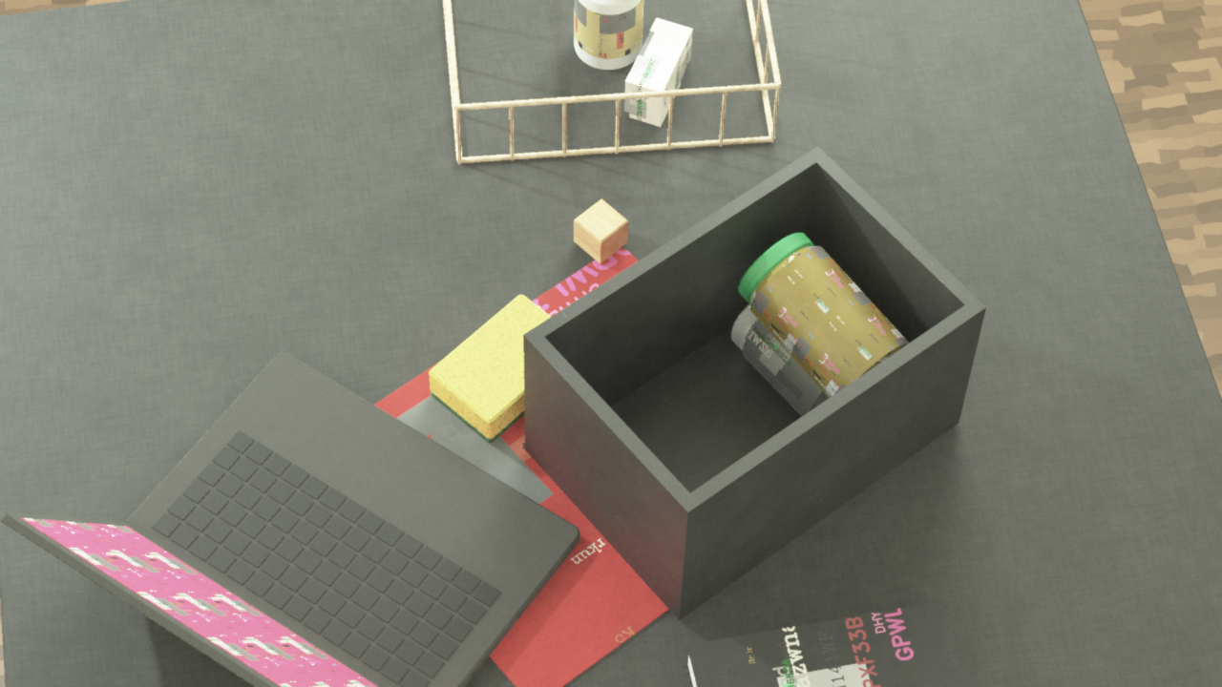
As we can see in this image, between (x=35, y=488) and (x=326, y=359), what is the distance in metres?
0.26

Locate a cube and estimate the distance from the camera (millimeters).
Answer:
(600, 231), 2272 millimeters

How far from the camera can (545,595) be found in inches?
83.20

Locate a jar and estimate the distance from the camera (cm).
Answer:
(818, 313), 209.5 cm

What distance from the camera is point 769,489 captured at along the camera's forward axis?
6.680 feet

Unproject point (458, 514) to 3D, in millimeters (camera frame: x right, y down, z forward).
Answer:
(-122, 138, 2139)

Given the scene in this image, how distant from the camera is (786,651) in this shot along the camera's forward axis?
205.7 centimetres

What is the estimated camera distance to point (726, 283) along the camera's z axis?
2.19m

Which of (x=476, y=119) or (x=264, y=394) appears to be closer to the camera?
(x=264, y=394)

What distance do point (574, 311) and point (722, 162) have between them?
1.158 ft

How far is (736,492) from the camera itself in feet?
6.55

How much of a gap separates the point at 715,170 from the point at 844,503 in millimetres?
355

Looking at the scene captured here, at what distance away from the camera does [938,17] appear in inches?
96.78

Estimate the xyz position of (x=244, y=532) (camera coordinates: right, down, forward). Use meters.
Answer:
(-0.292, 0.151, 2.126)

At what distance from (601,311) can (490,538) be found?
0.680ft

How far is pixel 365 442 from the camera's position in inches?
85.66

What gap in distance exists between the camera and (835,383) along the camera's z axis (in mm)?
2093

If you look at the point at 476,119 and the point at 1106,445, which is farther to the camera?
the point at 476,119

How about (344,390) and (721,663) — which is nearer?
(721,663)
